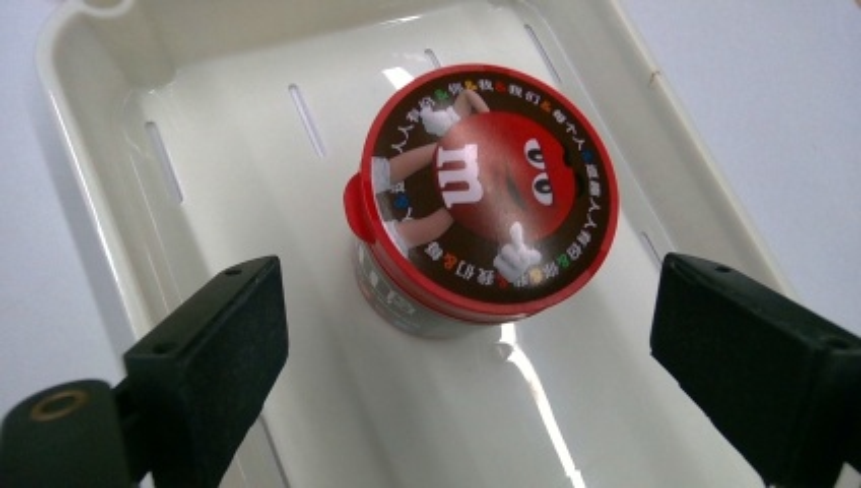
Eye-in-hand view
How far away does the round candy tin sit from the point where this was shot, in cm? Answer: 10.2 cm.
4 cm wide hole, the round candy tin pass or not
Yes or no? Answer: No
